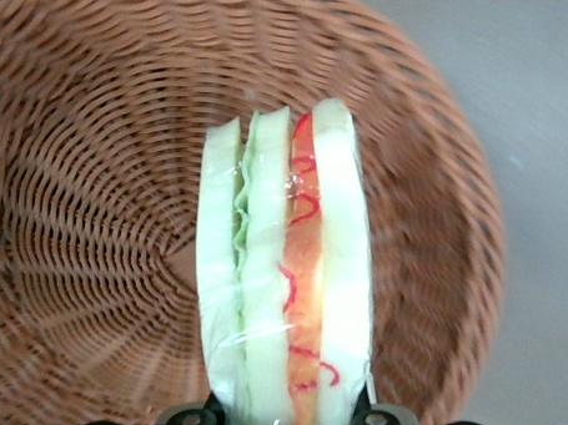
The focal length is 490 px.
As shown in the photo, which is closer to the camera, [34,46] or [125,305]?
[34,46]

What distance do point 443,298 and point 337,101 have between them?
13.3 cm

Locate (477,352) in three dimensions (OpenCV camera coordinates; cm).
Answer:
(9.1, 6.6, 21.9)

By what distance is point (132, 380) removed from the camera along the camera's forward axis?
0.948 feet

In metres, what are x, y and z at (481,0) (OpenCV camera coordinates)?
(0.098, -0.105, 0.233)

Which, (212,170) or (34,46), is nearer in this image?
(212,170)

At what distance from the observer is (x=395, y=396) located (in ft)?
0.817

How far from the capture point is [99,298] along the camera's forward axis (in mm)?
276

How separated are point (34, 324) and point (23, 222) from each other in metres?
0.061

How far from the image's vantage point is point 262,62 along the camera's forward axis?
0.239 m

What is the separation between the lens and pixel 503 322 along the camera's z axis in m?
0.274

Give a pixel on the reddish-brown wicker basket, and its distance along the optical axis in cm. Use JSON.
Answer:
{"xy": [66, 207], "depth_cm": 26.6}

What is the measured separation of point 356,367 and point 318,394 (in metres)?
0.011

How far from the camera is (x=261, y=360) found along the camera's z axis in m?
0.117

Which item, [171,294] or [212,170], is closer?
[212,170]

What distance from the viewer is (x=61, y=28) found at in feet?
0.727

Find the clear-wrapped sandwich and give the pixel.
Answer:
(287, 294)

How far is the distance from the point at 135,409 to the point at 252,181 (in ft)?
0.725

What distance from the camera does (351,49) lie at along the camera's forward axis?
0.649 feet
